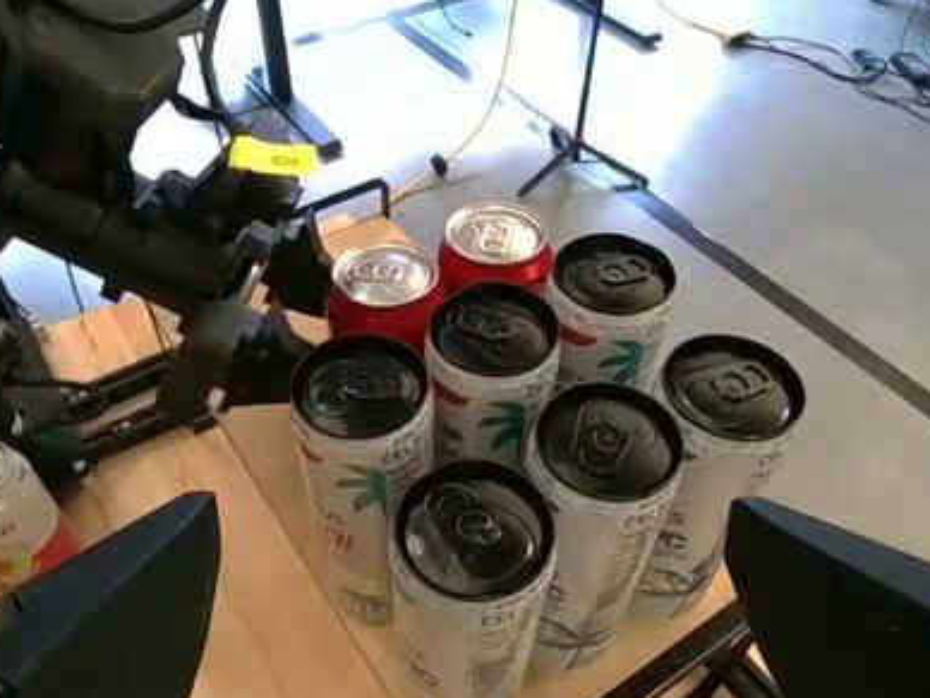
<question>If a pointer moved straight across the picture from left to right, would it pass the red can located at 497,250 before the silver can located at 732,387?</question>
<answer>yes</answer>
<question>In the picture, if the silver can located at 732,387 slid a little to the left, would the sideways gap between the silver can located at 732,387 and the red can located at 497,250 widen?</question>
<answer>no</answer>
